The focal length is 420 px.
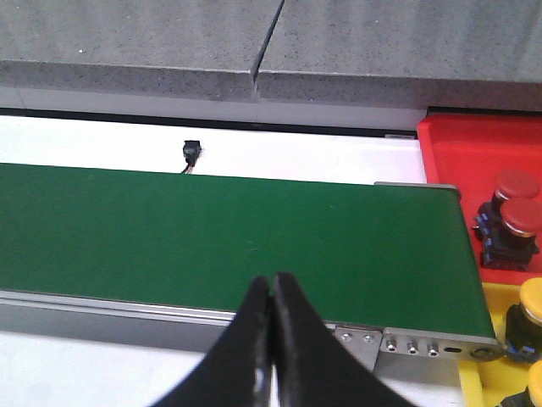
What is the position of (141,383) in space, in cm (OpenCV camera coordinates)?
(-10.5, 15.6, 34.7)

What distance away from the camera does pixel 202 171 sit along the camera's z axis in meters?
0.53

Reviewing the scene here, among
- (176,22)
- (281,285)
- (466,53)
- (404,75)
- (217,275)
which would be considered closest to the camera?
(281,285)

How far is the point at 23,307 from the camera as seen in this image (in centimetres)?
34.3

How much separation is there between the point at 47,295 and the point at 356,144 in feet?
1.30

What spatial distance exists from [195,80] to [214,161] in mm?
106

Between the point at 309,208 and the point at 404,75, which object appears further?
the point at 404,75

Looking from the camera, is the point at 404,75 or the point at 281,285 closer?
the point at 281,285

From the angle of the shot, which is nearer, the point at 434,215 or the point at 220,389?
the point at 220,389

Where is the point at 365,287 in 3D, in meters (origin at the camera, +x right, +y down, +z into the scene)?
(0.074, 0.072, 0.319)

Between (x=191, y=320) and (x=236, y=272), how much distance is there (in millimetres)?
49

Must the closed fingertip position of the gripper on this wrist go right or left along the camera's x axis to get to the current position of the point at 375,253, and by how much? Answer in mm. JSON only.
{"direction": "right", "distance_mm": 85}

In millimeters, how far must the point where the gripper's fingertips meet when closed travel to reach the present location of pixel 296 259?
226

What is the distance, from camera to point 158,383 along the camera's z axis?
0.35 meters

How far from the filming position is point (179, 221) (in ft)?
1.24

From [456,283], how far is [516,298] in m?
0.08

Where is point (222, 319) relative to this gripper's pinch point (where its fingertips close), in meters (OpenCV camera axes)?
(-0.038, 0.062, 0.196)

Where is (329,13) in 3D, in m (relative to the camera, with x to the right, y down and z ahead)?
(0.093, -0.276, 0.645)

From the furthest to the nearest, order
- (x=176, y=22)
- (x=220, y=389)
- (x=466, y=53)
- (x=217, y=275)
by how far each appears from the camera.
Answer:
(x=176, y=22) > (x=466, y=53) > (x=217, y=275) > (x=220, y=389)

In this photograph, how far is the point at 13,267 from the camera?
1.151 feet

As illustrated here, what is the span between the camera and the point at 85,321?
1.139 ft

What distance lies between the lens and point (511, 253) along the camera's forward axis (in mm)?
371

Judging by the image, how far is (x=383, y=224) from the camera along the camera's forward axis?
0.36 meters

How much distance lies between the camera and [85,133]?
605 mm

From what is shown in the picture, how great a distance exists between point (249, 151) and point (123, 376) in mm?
309

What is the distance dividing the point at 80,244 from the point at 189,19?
0.43 metres

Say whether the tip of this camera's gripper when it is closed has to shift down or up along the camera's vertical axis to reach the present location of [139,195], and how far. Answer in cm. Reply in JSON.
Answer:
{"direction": "up", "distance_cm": 3.0}
